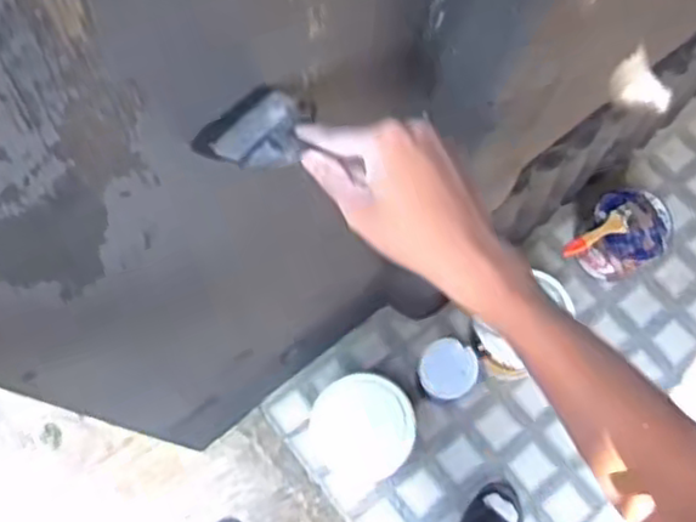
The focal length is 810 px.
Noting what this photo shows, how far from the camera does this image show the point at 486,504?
159.7cm

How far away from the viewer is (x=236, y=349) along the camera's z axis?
1.215 metres

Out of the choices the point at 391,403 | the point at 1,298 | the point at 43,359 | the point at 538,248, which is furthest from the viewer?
the point at 538,248

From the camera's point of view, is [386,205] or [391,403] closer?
[386,205]

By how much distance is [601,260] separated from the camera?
5.393 ft

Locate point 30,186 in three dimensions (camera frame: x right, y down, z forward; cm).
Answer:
(-19.3, -4.6, 49.5)

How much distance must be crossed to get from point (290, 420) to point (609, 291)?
0.733 metres

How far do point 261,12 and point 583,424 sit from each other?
331 mm

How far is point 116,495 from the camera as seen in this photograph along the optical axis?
1636mm

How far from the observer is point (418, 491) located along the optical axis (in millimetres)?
1608

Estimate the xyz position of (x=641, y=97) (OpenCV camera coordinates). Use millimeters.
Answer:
(505, -280, 1374)

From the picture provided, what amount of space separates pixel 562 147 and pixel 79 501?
116.2cm

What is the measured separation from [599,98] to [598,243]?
0.385 m

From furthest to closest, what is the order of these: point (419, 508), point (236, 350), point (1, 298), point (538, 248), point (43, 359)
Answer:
point (538, 248) → point (419, 508) → point (236, 350) → point (43, 359) → point (1, 298)

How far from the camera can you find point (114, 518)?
164.2 cm

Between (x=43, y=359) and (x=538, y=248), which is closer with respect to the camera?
(x=43, y=359)

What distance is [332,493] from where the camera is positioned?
1579mm

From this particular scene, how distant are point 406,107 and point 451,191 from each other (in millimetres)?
320

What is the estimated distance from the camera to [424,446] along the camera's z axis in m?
1.629

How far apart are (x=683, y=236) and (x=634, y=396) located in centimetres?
144.3

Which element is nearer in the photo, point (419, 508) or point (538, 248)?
point (419, 508)

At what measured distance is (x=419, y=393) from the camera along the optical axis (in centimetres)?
163.8

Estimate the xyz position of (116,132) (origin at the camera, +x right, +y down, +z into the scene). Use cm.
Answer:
(-14.7, -8.2, 51.6)
